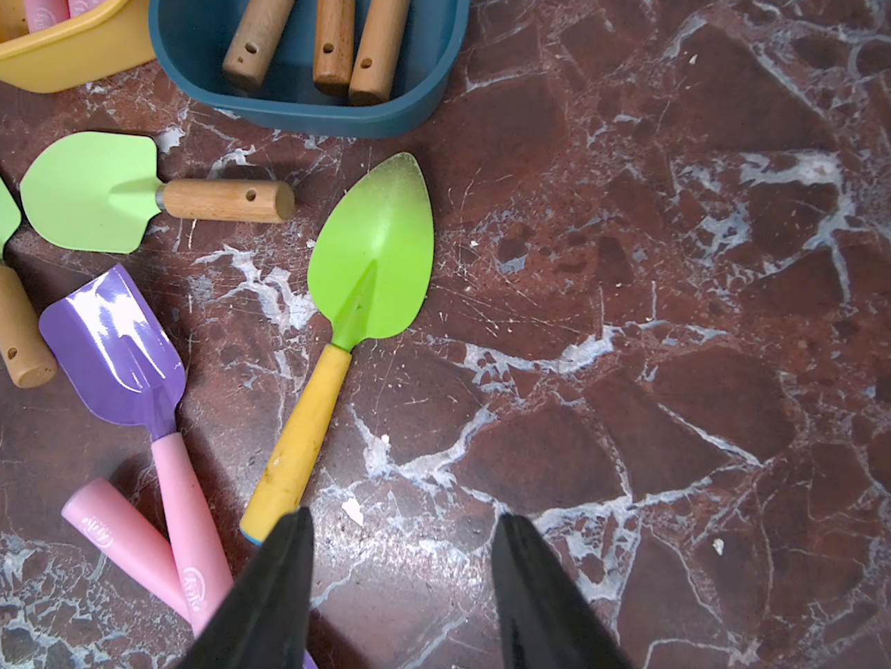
Measured sideways from the fingers, the position of the purple scoop @ 118,337 is 17.4 centimetres left.
The side-to-side move that centers the gripper on the yellow-orange tub @ 38,55 is 20.8 centimetres left.
Lining the jaws up with the dark teal tub @ 298,118 requires a translation of 5.4 centimetres left and 4.4 centimetres up.
The gap from the gripper tips to the pointed green shovel @ 372,250 is around 19.8 centimetres.
Along the tool axis, the yellow-orange tub @ 38,55 sits beyond the tool tip by 22.3 centimetres.
Measured along the approach axis, the fingertips are short of the dark teal tub @ 298,118 by 18.3 centimetres.
